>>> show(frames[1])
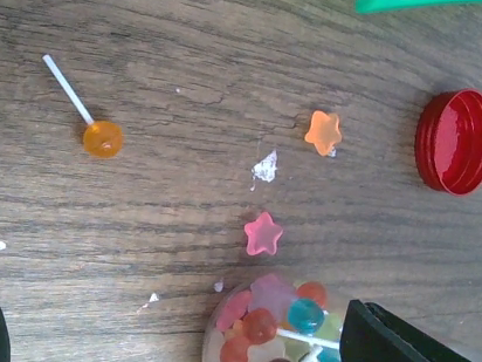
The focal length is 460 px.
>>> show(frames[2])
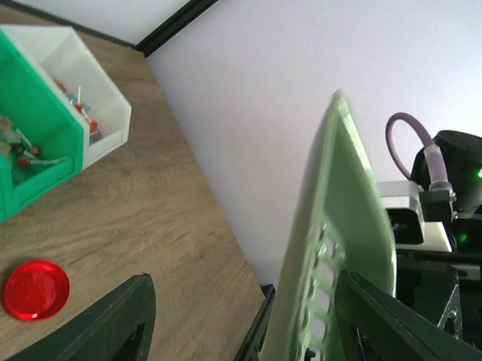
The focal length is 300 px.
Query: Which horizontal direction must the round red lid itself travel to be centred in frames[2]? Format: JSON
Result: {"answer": "right"}
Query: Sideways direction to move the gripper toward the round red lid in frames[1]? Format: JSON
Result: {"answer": "right"}
